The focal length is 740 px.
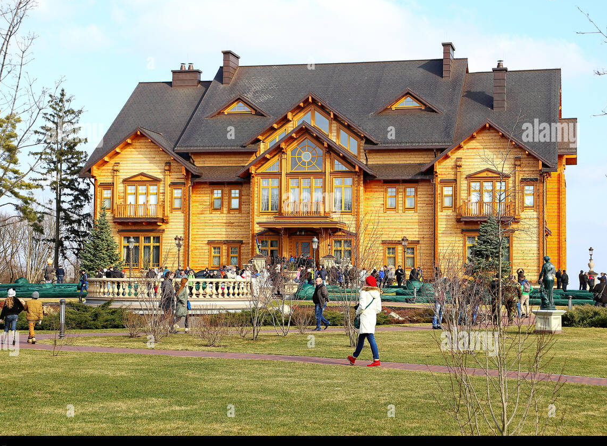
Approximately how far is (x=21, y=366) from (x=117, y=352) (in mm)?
2978

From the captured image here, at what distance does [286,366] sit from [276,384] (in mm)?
2443

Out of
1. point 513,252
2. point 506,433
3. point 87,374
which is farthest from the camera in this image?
point 513,252

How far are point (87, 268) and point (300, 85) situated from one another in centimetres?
2001

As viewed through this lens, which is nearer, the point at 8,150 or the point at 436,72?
the point at 8,150

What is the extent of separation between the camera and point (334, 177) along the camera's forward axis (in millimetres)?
47126

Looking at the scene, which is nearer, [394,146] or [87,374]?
[87,374]

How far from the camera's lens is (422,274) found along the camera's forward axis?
43625 millimetres

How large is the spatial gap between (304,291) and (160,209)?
17.6 metres

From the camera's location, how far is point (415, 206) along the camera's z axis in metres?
47.2

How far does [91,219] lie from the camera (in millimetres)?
58473

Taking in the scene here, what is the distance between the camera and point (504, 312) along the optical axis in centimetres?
2732

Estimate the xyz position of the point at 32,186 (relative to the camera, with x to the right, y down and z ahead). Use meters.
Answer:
(-20.33, -2.75, 56.12)

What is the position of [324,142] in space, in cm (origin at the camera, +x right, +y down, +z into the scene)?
(134, -505, 4668)

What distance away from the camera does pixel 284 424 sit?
974cm

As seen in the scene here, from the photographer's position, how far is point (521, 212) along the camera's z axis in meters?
45.1

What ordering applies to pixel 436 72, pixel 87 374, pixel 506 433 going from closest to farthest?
pixel 506 433 → pixel 87 374 → pixel 436 72

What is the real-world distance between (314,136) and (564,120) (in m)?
17.1

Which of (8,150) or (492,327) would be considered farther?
(8,150)

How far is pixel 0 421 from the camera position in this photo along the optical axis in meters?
9.98

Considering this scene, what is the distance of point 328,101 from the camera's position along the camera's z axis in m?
51.8

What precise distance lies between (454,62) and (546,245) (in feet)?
49.5

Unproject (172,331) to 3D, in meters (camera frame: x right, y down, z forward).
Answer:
(-4.02, 3.32, 22.84)
